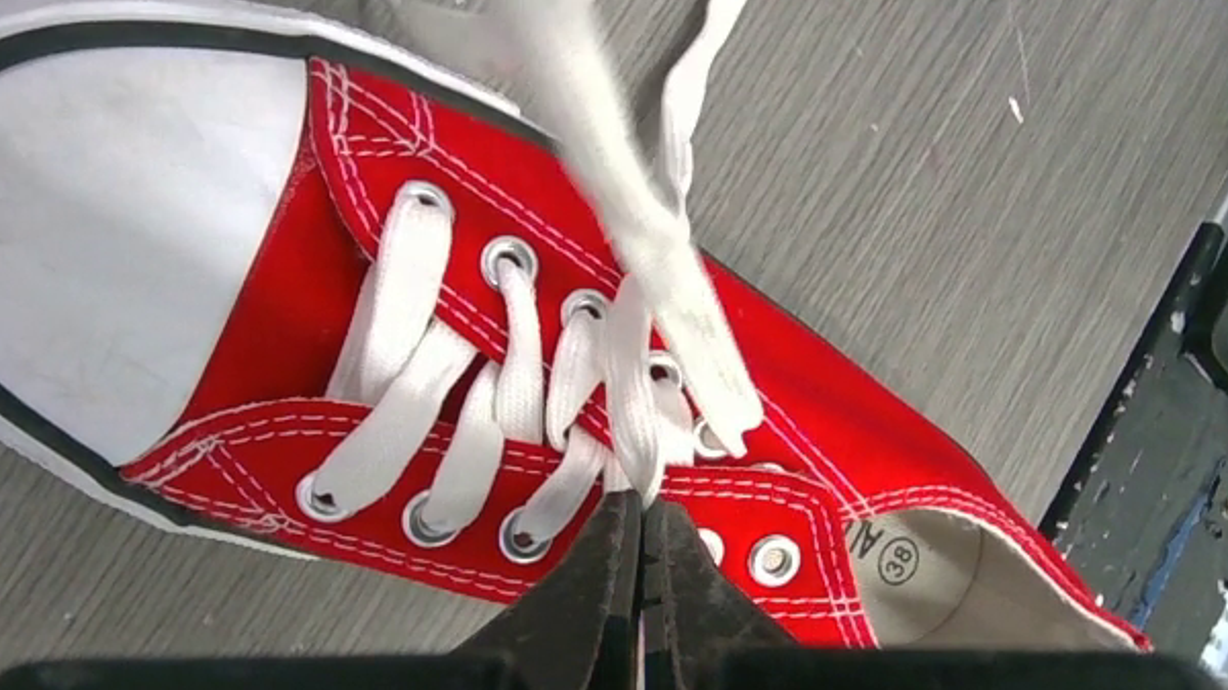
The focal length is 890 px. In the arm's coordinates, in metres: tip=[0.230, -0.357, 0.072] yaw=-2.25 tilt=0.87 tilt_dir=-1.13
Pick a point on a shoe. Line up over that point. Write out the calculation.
Shoe: at (330, 310)
Spot straight below the gripper: (522, 461)
Error right in the picture ≈ -0.045 m
Error up in the picture ≈ 0.034 m
Picture right, in the arm's axes = (cos(yaw), sin(yaw)) = (cos(-2.25), sin(-2.25)) = (-0.628, -0.778)
Picture up, in the arm's axes = (-sin(yaw), cos(yaw)) = (0.778, -0.628)
Move = error right * picture right + error up * picture up = -0.045 * (-0.628, -0.778) + 0.034 * (0.778, -0.628) = (0.055, 0.014) m
New position = tip + move = (0.230, -0.357) + (0.055, 0.014) = (0.285, -0.343) m
Length of the move = sqrt(0.055^2 + 0.014^2) = 0.057 m
Lined up already (within 0.02 m)? 0.057 >= 0.02, so no
